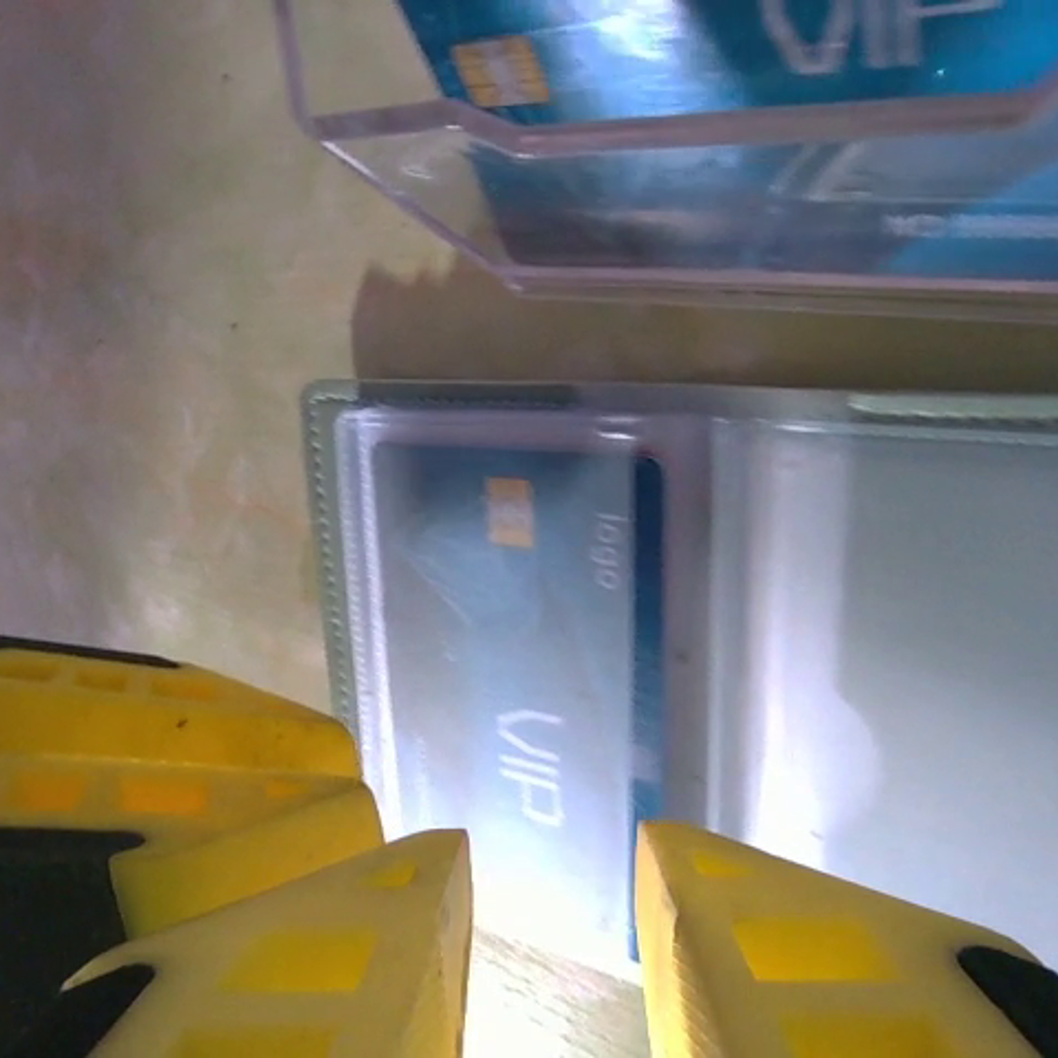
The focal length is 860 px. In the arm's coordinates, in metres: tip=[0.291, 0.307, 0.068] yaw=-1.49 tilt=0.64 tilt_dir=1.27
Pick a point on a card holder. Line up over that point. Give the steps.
Card holder: at (907, 644)
Where the gripper would land: (715, 722)
Gap right in the picture ~ 0.026 m
Gap up in the picture ~ 0.015 m
Picture right, in the arm's axes = (cos(yaw), sin(yaw)) = (cos(-1.49), sin(-1.49)) = (0.081, -0.997)
Picture up, in the arm's axes = (-sin(yaw), cos(yaw)) = (0.997, 0.081)
Move = gap right * picture right + gap up * picture up = 0.026 * (0.081, -0.997) + 0.015 * (0.997, 0.081) = (0.017, -0.025) m
Goal = tip + move = (0.291, 0.307) + (0.017, -0.025) = (0.308, 0.282) m
Length of the move = sqrt(0.017**2 + (-0.025)**2) = 0.030 m
Lined up before moving (within 0.02 m)? 0.030 >= 0.02, so no
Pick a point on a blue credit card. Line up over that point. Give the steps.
Blue credit card: at (519, 556)
Where the gripper would land: (715, 722)
Gap right in the picture ~ -0.031 m
Gap up in the picture ~ 0.023 m
Picture right, in the arm's axes = (cos(yaw), sin(yaw)) = (cos(-1.49), sin(-1.49)) = (0.081, -0.997)
Picture up, in the arm's axes = (-sin(yaw), cos(yaw)) = (0.997, 0.081)
Move = gap right * picture right + gap up * picture up = -0.031 * (0.081, -0.997) + 0.023 * (0.997, 0.081) = (0.020, 0.033) m
Goal = tip + move = (0.291, 0.307) + (0.020, 0.033) = (0.311, 0.340) m
Length of the move = sqrt(0.020**2 + 0.033**2) = 0.039 m
Lined up before moving (within 0.02 m)? 0.039 >= 0.02, so no
